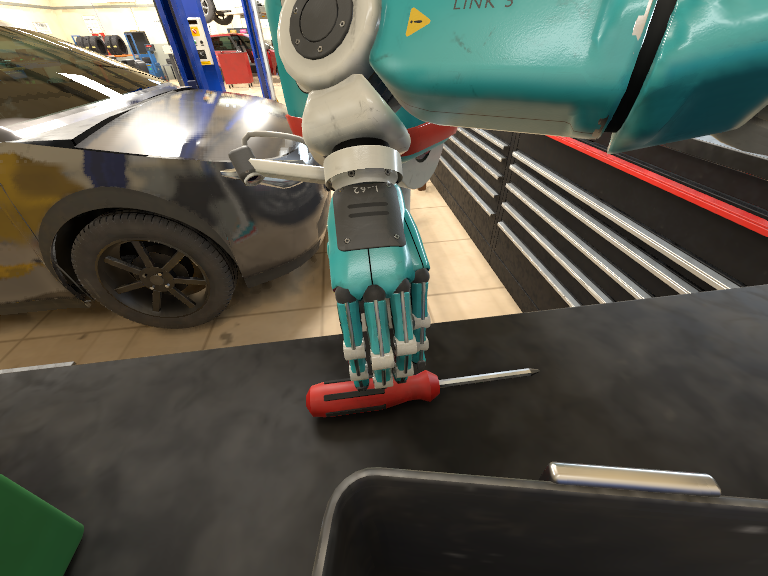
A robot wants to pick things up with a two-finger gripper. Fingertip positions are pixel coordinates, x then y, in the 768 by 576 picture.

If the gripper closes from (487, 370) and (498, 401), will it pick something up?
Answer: Yes

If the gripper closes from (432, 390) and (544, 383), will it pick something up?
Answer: No

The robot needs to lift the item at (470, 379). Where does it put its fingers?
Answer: [[481, 371], [494, 400]]

